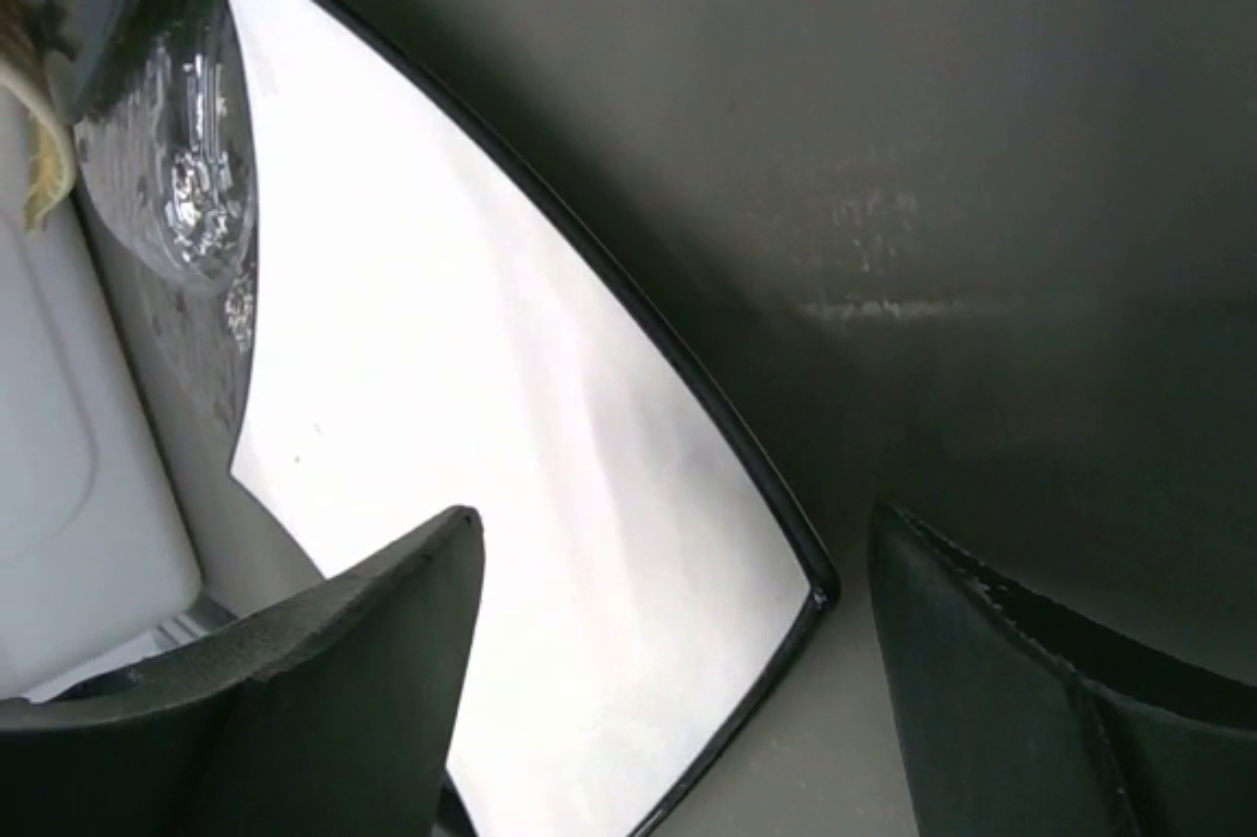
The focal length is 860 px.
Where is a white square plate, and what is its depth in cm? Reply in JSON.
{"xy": [480, 423], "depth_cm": 21.3}
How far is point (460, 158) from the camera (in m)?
0.178
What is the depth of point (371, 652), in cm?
9.4
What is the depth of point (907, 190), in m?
0.129
